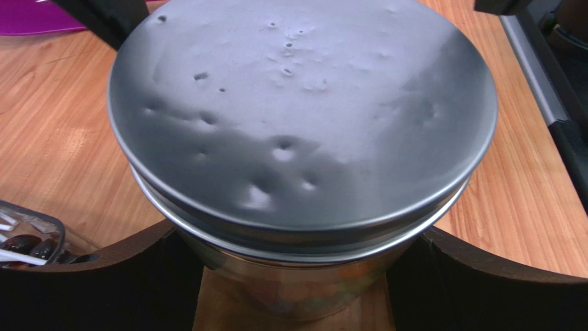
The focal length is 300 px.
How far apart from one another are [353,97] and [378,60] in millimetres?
13

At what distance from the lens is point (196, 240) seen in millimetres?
62

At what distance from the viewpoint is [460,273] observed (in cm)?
6.8

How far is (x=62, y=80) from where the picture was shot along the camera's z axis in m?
0.219

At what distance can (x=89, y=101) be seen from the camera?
0.207 m

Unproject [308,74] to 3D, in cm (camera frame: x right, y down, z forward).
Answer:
(0.2, -2.1, 6.5)

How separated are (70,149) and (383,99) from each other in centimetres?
20.2

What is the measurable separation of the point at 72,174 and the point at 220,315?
0.406 ft

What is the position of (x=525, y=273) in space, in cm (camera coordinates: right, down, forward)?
(5.1, 2.3, 6.6)

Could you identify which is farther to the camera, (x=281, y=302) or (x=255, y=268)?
(x=281, y=302)

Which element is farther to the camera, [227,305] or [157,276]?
[227,305]

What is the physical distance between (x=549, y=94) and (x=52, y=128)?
1.081ft

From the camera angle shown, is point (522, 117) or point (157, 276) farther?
point (522, 117)

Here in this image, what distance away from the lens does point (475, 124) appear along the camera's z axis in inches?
2.29

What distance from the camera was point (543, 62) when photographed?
0.692 ft

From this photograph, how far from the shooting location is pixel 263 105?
2.39 inches

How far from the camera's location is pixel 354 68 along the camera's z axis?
6.7 centimetres

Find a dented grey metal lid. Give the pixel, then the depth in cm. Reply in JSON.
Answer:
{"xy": [296, 111], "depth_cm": 6.0}
